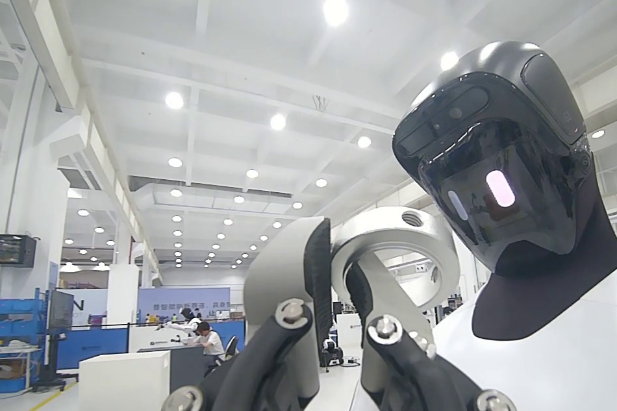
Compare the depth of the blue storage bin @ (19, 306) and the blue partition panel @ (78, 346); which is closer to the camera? The blue storage bin
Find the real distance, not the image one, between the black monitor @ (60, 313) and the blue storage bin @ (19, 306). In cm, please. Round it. ~80 centimetres
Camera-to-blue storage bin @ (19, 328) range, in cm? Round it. ~416 centimetres
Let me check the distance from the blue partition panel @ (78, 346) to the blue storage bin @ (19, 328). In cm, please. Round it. ~109 centimetres
